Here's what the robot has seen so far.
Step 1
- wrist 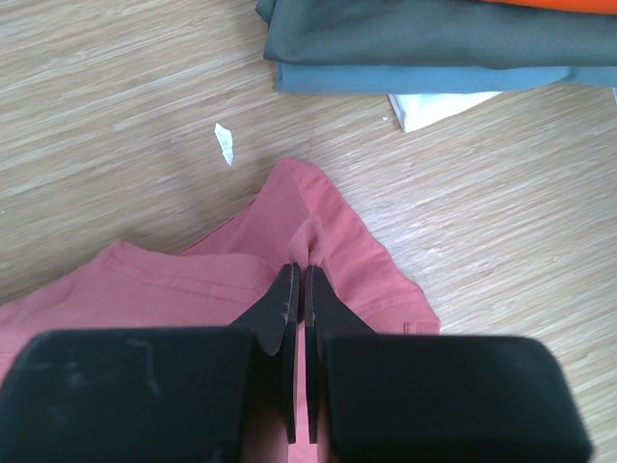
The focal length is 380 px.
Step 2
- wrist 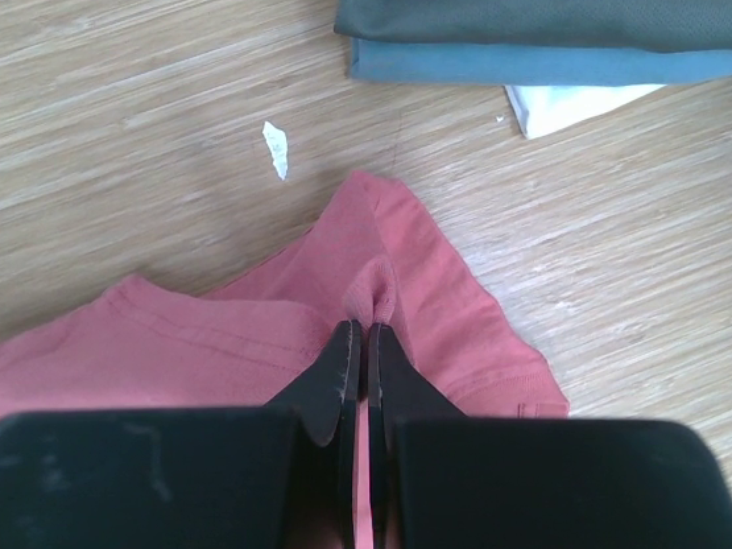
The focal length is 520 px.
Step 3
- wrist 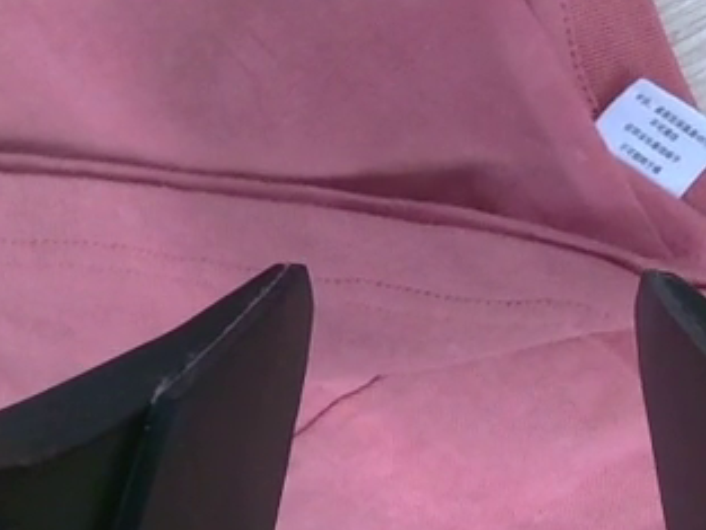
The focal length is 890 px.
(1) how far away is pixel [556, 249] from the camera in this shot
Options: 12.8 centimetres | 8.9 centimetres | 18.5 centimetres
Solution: 18.5 centimetres
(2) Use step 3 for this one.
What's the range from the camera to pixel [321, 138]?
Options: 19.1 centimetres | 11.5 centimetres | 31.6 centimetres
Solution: 19.1 centimetres
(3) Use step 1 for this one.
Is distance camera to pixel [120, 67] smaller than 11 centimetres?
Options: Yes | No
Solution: No
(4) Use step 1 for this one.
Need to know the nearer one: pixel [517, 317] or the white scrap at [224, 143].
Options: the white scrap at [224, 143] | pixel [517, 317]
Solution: the white scrap at [224, 143]
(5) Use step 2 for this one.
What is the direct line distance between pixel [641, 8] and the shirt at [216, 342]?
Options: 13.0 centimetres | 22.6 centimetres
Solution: 22.6 centimetres
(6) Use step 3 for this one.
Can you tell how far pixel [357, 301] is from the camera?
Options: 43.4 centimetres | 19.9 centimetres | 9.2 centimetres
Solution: 19.9 centimetres
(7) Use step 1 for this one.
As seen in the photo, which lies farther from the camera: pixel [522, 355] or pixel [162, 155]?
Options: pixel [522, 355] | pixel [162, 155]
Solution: pixel [162, 155]
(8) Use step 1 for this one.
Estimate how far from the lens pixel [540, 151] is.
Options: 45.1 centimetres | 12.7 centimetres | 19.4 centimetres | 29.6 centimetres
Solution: 29.6 centimetres
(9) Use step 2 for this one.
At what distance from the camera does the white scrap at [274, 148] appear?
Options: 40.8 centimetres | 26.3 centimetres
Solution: 26.3 centimetres
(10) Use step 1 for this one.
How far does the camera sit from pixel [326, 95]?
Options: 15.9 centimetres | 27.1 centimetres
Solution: 27.1 centimetres
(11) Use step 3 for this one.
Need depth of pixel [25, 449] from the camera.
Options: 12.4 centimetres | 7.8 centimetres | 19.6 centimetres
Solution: 7.8 centimetres
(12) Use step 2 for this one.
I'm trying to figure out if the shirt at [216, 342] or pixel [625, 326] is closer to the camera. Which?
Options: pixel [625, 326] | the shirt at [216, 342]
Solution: the shirt at [216, 342]
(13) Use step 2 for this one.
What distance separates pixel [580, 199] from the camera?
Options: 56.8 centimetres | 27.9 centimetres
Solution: 27.9 centimetres
